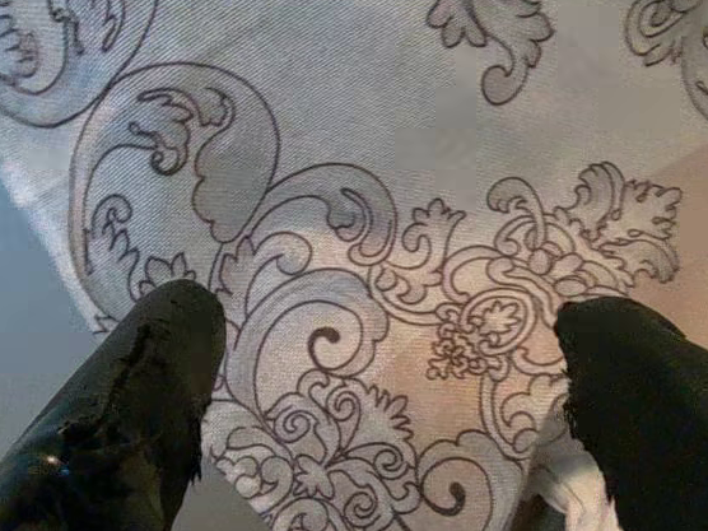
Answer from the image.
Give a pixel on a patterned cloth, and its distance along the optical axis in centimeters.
367,195, 20.7 centimetres
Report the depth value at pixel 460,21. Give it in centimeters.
20.2 centimetres
